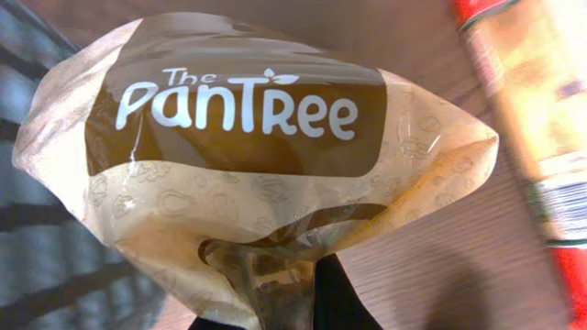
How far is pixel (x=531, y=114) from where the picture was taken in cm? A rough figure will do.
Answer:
I'd estimate 22 cm.
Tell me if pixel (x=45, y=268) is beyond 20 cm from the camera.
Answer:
Nope.
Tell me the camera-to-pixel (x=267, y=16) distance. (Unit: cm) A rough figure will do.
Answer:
Close to 28 cm.
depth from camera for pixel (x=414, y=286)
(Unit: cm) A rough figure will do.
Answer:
Around 24 cm.
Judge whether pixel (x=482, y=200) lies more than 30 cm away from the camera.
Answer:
Nope.
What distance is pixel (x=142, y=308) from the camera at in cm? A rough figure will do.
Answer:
It's roughly 18 cm from the lens.
